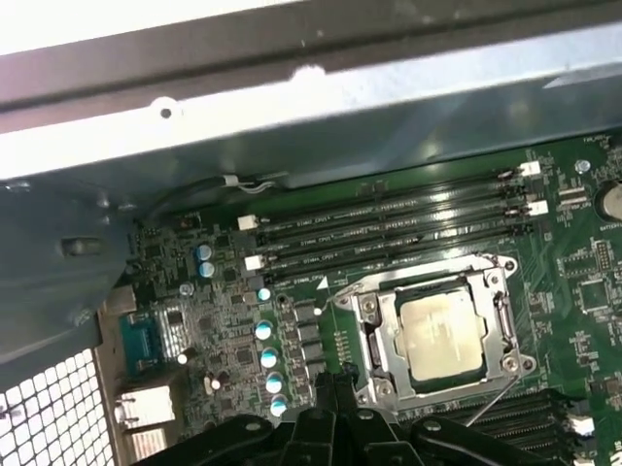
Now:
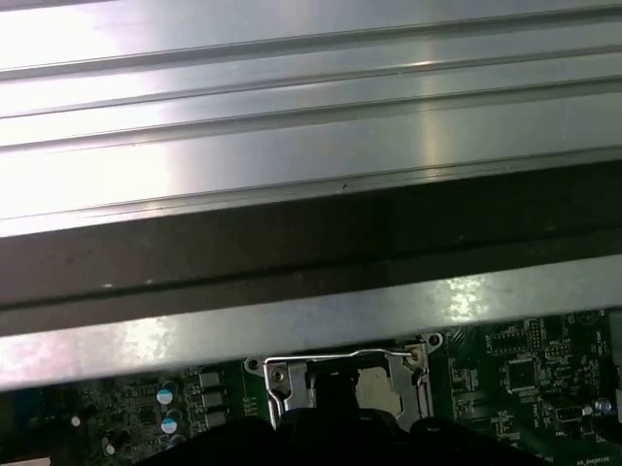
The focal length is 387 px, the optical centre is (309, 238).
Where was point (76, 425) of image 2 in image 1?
[182, 363]
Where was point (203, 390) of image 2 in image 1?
[298, 325]
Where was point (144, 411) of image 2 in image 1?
[241, 351]
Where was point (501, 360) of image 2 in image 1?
[573, 282]
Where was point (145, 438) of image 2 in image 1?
[243, 377]
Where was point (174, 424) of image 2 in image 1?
[273, 358]
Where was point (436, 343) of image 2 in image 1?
[512, 268]
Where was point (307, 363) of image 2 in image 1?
[395, 292]
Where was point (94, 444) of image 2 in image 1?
[195, 385]
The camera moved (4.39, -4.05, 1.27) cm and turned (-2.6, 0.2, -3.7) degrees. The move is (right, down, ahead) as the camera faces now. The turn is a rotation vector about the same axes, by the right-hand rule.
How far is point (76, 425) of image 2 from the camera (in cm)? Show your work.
In image 1: (182, 363)
Lens distortion: small
With the camera's turn undone = (182, 363) rotated by (2.6, -0.2, 3.7) degrees = (175, 336)
Disparity in x = 175 - 76 = 99 px
Pixels from centre = 175 - 309 = -134 px
Depth = (focal length * move right - pixels from centre * move ahead) / disparity = (387 * 4.39 - (-134) * 1.27) / 99 = (1698.93 - (-170.18)) / 99 = 1869.11 / 99 = 18.9 cm
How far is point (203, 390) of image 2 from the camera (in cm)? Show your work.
In image 1: (298, 325)
Lens distortion: small
With the camera's turn undone = (298, 325) rotated by (2.6, -0.2, 3.7) degrees = (292, 306)
Disparity in x = 292 - 203 = 89 px
Pixels from centre = 292 - 309 = -17 px
Depth = (focal length * move right - pixels from centre * move ahead) / disparity = (387 * 4.39 - (-17) * 1.27) / 89 = (1698.93 - (-21.59)) / 89 = 1720.52 / 89 = 19.3 cm
